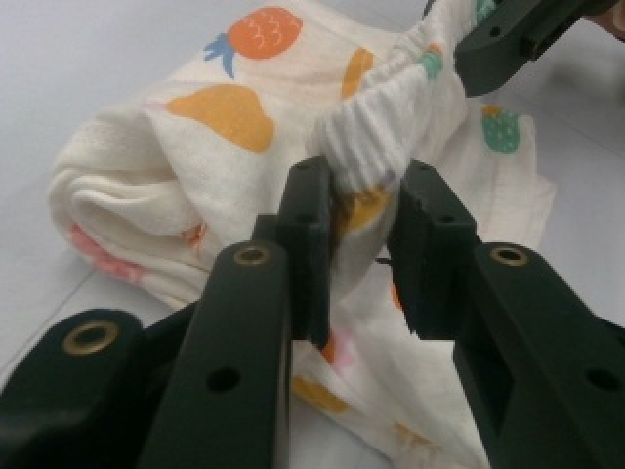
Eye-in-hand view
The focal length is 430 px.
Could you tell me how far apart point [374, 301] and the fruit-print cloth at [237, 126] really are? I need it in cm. Around 6.1 centimeters.
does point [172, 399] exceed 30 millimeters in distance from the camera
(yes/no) Yes.
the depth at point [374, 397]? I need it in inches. Its depth is about 4.4 inches.
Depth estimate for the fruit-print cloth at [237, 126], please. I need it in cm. Looks like 10.0 centimeters.
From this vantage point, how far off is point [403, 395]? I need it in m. 0.110 meters or so.
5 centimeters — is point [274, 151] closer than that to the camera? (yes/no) No.
